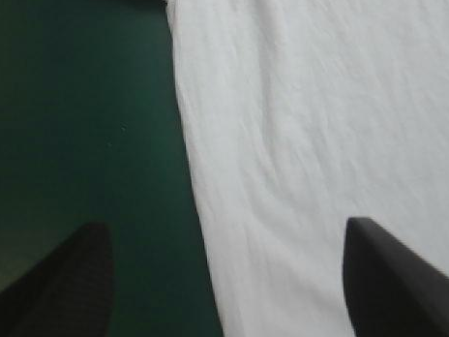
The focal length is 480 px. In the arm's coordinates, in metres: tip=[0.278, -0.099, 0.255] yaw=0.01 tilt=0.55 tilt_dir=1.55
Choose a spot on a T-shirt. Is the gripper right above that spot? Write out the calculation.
T-shirt: at (356, 55)
Spot straight below the gripper: (223, 233)
Error right in the picture ≈ 0.090 m
Error up in the picture ≈ 0.112 m
Picture right, in the arm's axes = (cos(yaw), sin(yaw)) = (cos(0.01), sin(0.01)) = (1.000, 0.010)
Picture up, in the arm's axes = (-sin(yaw), cos(yaw)) = (-0.010, 1.000)
Move = error right × picture right + error up × picture up = 0.090 × (1.000, 0.010) + 0.112 × (-0.010, 1.000) = (0.089, 0.113) m
Target = tip + move = (0.278, -0.099) + (0.089, 0.113) = (0.367, 0.014) m
Distance to move = √(0.089² + 0.113²) = 0.144 m
Lined up (within 0.02 m)? 0.144 ≥ 0.02, so no
